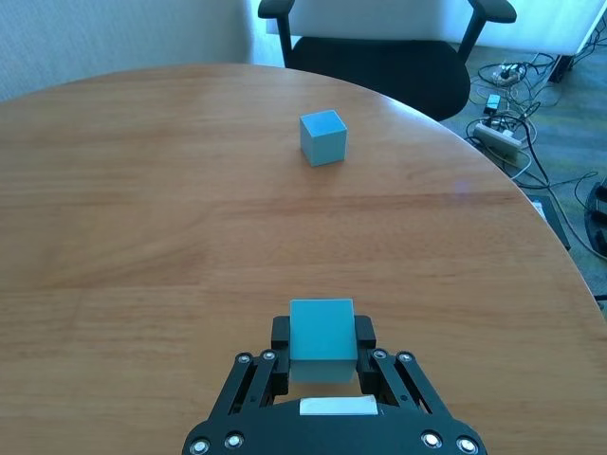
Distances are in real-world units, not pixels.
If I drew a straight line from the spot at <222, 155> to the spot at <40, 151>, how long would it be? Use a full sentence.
The Euclidean distance from the spot at <222, 155> to the spot at <40, 151> measures 16.8 cm.
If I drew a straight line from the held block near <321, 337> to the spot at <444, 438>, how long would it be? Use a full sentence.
The Euclidean distance from the held block near <321, 337> to the spot at <444, 438> measures 7.2 cm.
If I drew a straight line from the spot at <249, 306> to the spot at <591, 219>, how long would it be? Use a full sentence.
The Euclidean distance from the spot at <249, 306> to the spot at <591, 219> measures 141.3 cm.
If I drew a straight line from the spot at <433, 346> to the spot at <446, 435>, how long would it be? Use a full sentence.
The Euclidean distance from the spot at <433, 346> to the spot at <446, 435> measures 11.8 cm.
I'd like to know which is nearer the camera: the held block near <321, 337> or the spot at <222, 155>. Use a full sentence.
Comparing how far the held block near <321, 337> and the spot at <222, 155> are from the camera, the nearer is the held block near <321, 337>.
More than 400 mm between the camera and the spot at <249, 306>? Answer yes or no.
no
